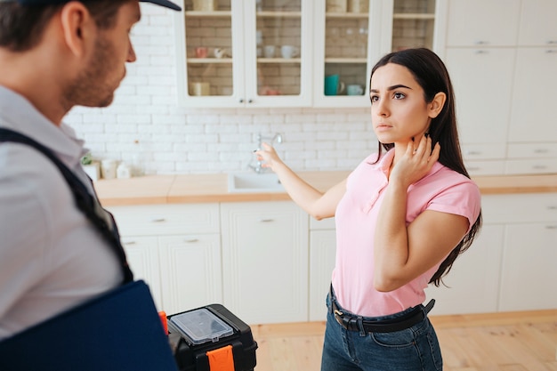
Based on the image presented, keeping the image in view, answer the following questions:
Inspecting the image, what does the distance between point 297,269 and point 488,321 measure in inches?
51.2

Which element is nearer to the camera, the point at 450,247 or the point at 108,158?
the point at 450,247

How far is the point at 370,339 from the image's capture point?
124 cm

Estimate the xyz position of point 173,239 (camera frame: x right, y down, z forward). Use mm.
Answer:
(-597, 307, 2637)

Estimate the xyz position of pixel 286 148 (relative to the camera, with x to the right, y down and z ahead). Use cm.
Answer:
(5, -26, 326)

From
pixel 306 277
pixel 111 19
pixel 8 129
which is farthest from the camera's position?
pixel 306 277

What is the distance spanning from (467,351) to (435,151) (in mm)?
1921

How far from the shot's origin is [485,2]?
2.84m

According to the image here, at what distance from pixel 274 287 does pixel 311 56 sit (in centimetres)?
142

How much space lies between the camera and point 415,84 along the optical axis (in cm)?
119

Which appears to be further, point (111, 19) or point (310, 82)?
point (310, 82)

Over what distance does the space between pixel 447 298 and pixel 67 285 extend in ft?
9.03

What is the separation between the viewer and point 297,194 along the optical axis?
1645 millimetres

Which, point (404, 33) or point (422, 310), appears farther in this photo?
point (404, 33)

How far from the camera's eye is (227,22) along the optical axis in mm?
2799

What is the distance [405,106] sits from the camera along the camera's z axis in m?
1.20

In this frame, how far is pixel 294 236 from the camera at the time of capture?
107 inches

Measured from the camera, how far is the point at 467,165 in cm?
307

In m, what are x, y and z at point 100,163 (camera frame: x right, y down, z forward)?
(-1.16, -0.15, 3.05)

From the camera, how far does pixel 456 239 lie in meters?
1.16

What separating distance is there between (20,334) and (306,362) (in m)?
2.20

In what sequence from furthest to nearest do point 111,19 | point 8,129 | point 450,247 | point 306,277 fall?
point 306,277
point 450,247
point 111,19
point 8,129

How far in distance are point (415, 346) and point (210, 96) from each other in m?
2.05
